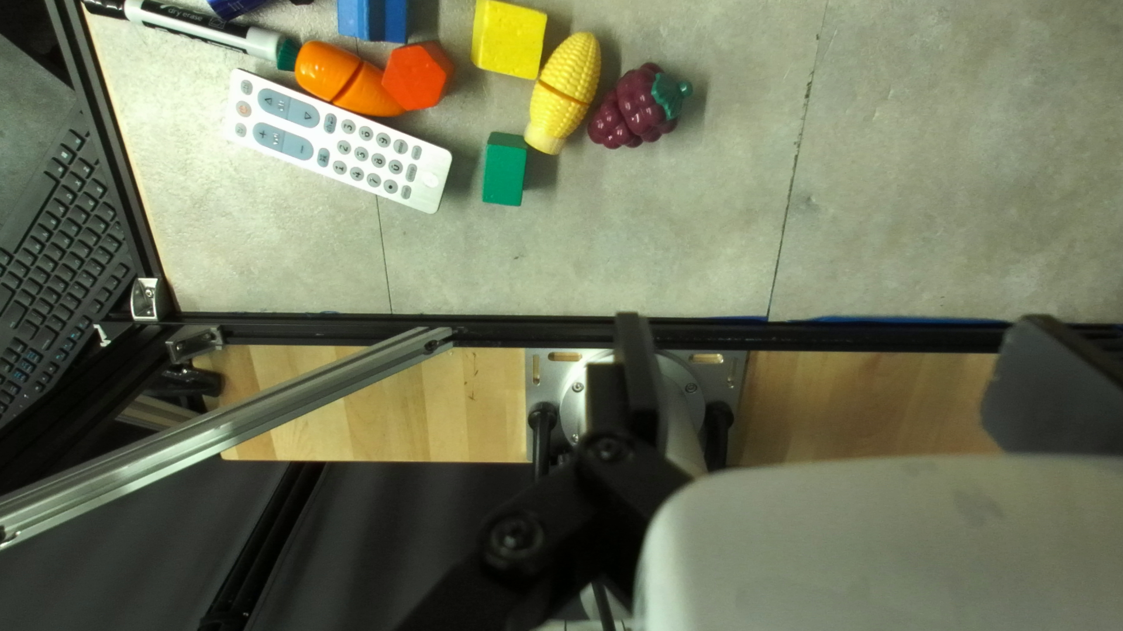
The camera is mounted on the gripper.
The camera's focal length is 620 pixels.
Q: Please give distance of the remote at x=286, y=122 from the keyboard at x=59, y=269. Answer in m.
A: I'd say 0.398 m.
Q: Planning a pinch grasp on the remote: how wide is it? Answer in m.
A: Best guess: 0.048 m.
Q: What is the true length of the remote, not its size in pixels? Answer in m.
A: It comes to about 0.151 m.
Q: camera to the carrot distance pls
Answer in m.
A: Around 0.395 m.
